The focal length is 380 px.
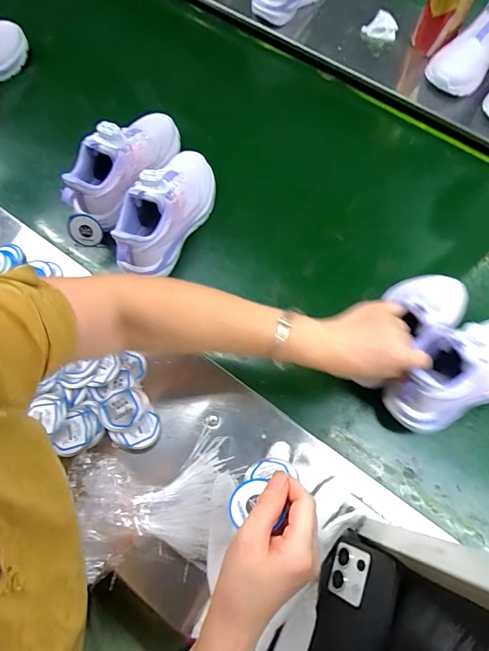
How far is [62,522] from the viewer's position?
1.083 feet

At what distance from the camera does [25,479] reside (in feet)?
0.967

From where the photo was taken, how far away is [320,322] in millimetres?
395

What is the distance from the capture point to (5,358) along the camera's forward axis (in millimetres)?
253

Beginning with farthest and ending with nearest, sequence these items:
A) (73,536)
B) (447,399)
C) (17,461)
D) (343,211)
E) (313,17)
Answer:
(313,17) → (343,211) → (447,399) → (73,536) → (17,461)

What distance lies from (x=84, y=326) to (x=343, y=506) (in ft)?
1.064

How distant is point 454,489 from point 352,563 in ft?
0.538

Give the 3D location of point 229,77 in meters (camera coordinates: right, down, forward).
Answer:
(-0.032, -0.548, 0.839)

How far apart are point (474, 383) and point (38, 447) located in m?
0.429

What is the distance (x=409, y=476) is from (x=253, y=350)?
254mm

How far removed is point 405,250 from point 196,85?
24.87 inches

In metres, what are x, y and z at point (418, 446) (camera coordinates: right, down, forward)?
(0.215, 0.150, 0.471)

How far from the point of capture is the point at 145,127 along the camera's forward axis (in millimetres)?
554

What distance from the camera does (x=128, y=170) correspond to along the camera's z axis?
0.519 metres

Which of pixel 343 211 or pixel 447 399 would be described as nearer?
pixel 447 399

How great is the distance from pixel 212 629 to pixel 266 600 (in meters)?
0.045

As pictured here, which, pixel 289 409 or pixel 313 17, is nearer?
pixel 289 409

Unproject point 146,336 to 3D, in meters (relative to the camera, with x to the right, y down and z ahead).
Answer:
(-0.092, 0.010, 0.359)

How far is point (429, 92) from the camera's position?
0.654m

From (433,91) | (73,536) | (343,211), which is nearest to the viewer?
(73,536)

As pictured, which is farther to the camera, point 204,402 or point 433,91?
point 433,91

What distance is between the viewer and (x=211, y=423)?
1.469 feet

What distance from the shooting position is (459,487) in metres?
0.450
